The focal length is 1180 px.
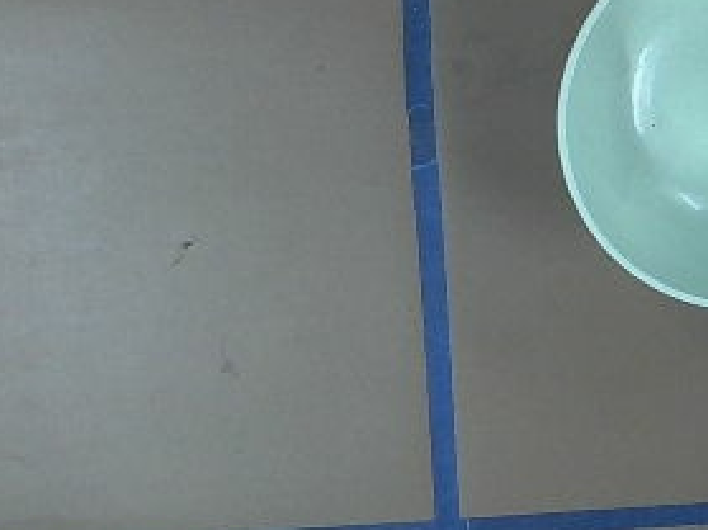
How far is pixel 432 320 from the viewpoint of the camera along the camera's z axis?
46.6cm

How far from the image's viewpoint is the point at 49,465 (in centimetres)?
49.5

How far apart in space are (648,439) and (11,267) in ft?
0.85

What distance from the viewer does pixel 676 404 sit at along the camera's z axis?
469 mm

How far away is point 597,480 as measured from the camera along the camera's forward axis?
482 mm

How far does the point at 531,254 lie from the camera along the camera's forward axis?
0.46 meters

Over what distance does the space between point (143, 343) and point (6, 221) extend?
70 millimetres

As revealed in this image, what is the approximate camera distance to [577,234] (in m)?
0.45

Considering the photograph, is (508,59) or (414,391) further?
(414,391)

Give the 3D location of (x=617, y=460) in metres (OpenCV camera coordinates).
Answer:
(0.107, 0.080, 0.478)

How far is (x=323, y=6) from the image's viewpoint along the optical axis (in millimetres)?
432

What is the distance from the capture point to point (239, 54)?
17.31 inches

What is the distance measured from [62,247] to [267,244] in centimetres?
7.8

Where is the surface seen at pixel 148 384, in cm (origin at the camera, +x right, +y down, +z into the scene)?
(-8.0, 4.7, 48.2)

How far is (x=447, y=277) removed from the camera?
460 millimetres

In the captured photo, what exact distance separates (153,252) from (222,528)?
120 mm

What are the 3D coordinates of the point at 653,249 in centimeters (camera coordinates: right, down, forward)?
(10.5, -0.5, 40.9)

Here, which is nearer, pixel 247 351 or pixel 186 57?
pixel 186 57

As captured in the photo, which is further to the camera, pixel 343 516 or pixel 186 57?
pixel 343 516

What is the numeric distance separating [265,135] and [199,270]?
0.195 feet

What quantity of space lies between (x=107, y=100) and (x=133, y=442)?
13.9cm
